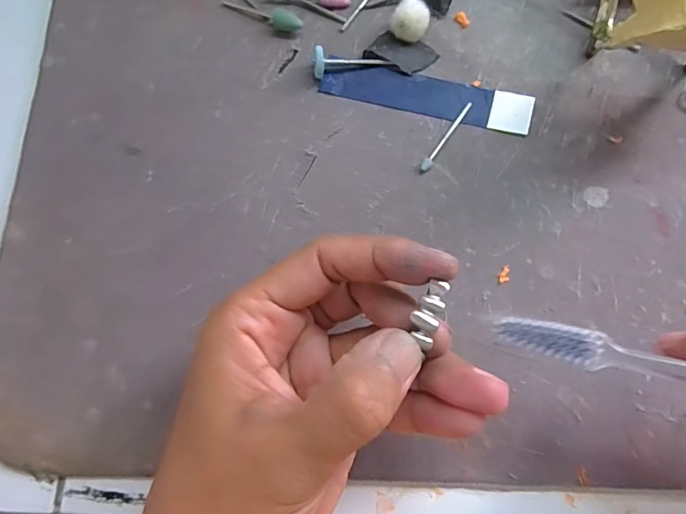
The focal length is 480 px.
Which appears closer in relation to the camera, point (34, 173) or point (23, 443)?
point (23, 443)

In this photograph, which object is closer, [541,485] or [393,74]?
[541,485]

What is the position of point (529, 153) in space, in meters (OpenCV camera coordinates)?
(0.088, -0.049, 0.227)

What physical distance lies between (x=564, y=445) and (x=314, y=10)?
0.784ft

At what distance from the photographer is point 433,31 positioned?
246 mm

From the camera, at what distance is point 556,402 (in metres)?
0.198

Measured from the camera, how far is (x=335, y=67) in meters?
0.241

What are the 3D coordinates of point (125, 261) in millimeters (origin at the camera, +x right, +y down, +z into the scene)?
(-100, 2, 219)

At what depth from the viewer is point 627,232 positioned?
216 millimetres

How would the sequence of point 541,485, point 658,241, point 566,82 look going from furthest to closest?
point 566,82, point 658,241, point 541,485

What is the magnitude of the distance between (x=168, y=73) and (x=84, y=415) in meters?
0.166

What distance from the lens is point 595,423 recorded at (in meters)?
0.195

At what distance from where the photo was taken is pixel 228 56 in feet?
0.806

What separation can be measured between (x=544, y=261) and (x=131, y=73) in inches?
8.77

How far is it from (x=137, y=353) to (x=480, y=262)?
0.157 meters

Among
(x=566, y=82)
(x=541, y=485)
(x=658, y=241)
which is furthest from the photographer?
(x=566, y=82)

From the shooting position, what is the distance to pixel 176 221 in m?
0.224

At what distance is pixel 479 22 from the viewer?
248 mm

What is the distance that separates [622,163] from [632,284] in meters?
0.058

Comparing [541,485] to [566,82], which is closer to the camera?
[541,485]

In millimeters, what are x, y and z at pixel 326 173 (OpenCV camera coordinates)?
(-8, -39, 228)

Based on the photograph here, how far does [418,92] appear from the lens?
237 mm

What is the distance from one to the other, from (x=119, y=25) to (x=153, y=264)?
5.34 inches
